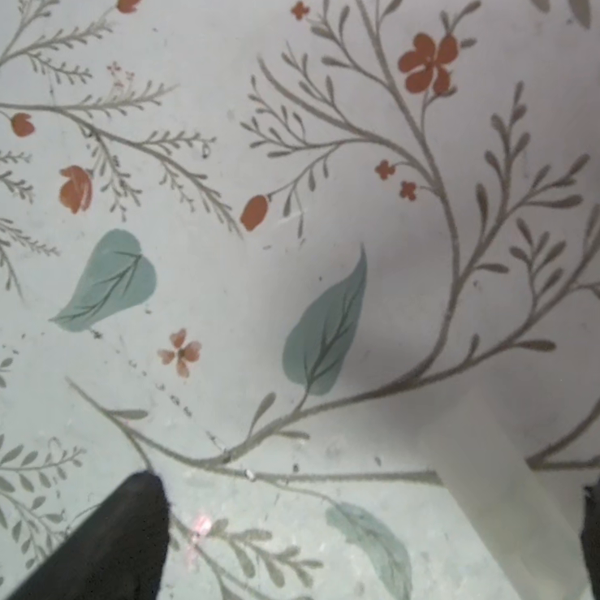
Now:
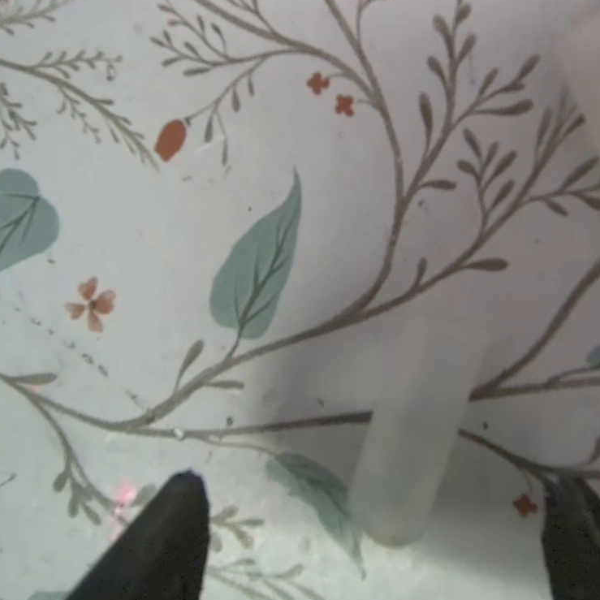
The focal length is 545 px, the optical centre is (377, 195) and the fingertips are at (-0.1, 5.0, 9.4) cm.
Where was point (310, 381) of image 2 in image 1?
[369, 439]
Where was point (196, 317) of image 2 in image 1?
[269, 371]
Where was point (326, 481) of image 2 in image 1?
[381, 533]
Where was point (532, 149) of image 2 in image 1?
[581, 241]
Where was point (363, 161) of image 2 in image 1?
[423, 241]
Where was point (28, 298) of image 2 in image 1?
[127, 342]
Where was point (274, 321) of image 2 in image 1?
[338, 380]
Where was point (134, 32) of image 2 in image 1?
[227, 117]
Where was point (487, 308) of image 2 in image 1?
[535, 385]
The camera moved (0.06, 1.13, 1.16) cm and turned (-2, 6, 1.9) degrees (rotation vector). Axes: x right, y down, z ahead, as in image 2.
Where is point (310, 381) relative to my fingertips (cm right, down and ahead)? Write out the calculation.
In image 1: (369, 439)
Lens distortion: small, but non-square pixels can throw off triangulation
Depth ≈ 10.8 cm
Right of the camera ≈ -1.3 cm
Down from the camera ≈ 3.5 cm
From the fingertips = (right, down, depth) - fingertips = (-1.3, 3.5, 10.8) - (-0.1, 5.0, 9.4) = (-1.2, -1.5, 1.4) cm
Would the fingertips close on that exact spot? no
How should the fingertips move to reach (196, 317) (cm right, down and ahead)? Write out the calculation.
In image 1: (269, 371)
Lens distortion: small, but non-square pixels can throw off triangulation
Depth ≈ 11.3 cm
Right of the camera = (x - centre x) × depth / focal length = (196 - 377) × 11.3 / 545 = -3.8 cm
Down from the camera = (y - centre y) × depth / focal length = (317 - 195) × 11.3 / 545 = 2.5 cm
From the fingertips = (right, down, depth) - fingertips = (-3.8, 2.5, 11.3) - (-0.1, 5.0, 9.4) = (-3.7, -2.5, 1.9) cm
Would the fingertips close on that exact spot? no
